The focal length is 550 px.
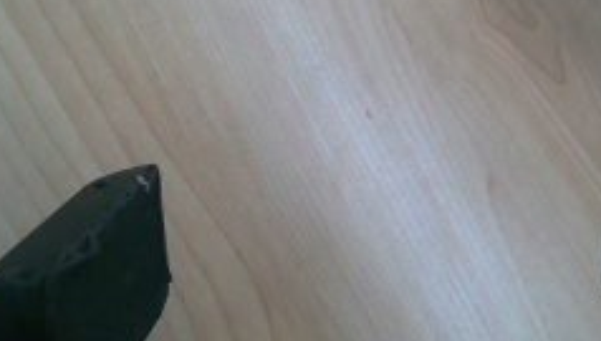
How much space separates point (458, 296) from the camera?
0.674 feet

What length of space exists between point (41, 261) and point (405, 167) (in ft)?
0.516

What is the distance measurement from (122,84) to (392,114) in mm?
100

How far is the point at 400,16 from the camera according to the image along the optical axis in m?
0.214

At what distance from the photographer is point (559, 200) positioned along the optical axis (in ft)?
0.698

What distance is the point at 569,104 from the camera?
0.217 meters

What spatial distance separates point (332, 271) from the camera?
202mm

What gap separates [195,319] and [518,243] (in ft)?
0.410

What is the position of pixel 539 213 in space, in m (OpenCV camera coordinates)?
(0.095, 0.017, 0.212)

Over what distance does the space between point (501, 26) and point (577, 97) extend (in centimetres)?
4.3

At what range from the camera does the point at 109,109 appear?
0.660ft

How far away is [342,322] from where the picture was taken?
7.92 inches

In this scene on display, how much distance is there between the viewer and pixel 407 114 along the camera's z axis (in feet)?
0.691

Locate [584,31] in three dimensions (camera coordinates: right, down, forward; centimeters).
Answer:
(11.9, -5.8, 22.1)

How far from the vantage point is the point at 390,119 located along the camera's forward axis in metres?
0.210

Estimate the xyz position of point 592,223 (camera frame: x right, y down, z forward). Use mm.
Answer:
(117, 21, 213)

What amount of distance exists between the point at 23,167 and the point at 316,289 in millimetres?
111

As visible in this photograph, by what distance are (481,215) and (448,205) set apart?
0.014 metres
